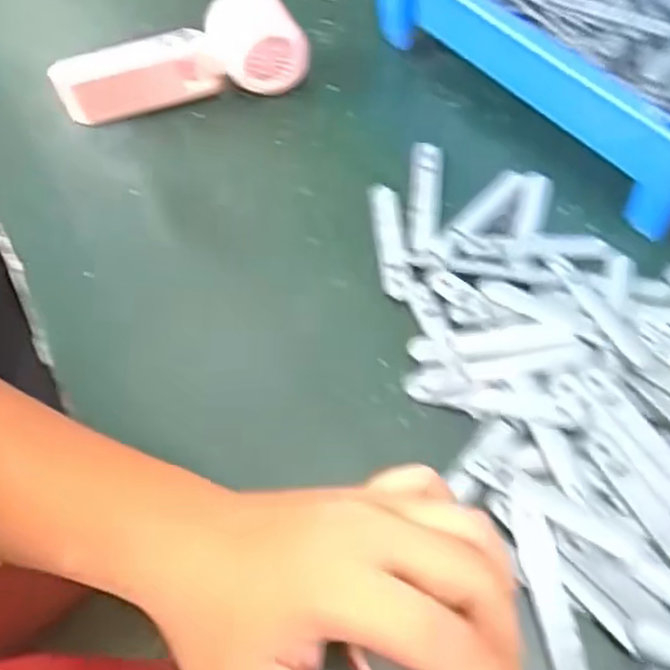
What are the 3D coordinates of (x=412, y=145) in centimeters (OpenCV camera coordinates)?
(5.6, -13.4, 49.1)

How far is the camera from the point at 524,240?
43.7 cm

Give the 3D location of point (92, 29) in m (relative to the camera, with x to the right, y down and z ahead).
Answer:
(-0.205, -0.262, 0.619)

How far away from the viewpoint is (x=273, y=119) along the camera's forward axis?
52.4 cm

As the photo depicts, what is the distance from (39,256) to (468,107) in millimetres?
314

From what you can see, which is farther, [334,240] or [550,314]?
[334,240]

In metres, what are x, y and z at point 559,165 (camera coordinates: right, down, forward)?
(0.155, -0.117, 0.468)

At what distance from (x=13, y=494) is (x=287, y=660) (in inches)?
4.90

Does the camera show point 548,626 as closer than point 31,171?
Yes

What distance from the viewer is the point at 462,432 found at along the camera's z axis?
37.0 cm

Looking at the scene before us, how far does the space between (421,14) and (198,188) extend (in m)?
0.21

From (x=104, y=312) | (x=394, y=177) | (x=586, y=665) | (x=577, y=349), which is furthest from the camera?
(x=394, y=177)

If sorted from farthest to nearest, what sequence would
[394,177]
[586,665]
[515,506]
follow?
[394,177]
[515,506]
[586,665]

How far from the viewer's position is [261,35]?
506 millimetres

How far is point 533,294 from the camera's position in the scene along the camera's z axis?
407 mm

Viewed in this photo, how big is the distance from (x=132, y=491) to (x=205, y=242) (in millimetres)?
206

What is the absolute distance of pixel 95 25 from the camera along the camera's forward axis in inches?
24.56

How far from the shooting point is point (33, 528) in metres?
0.29

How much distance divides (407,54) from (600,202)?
0.702 feet

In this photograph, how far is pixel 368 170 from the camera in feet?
1.59

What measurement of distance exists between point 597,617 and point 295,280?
0.25 m

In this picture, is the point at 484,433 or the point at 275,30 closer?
the point at 484,433

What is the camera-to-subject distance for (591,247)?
1.418 feet
